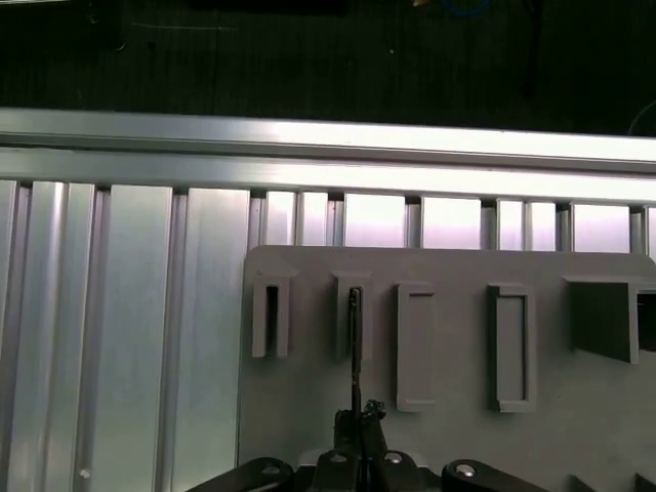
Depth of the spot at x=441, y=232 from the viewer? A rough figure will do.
About 21 cm.
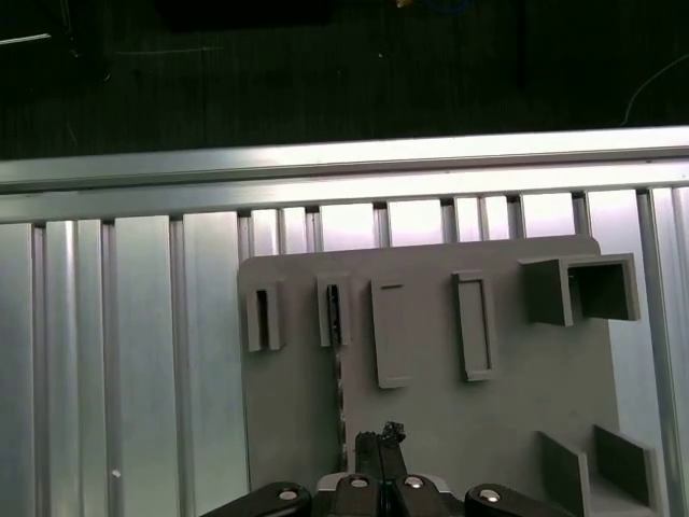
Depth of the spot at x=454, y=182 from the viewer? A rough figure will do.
About 25 cm.
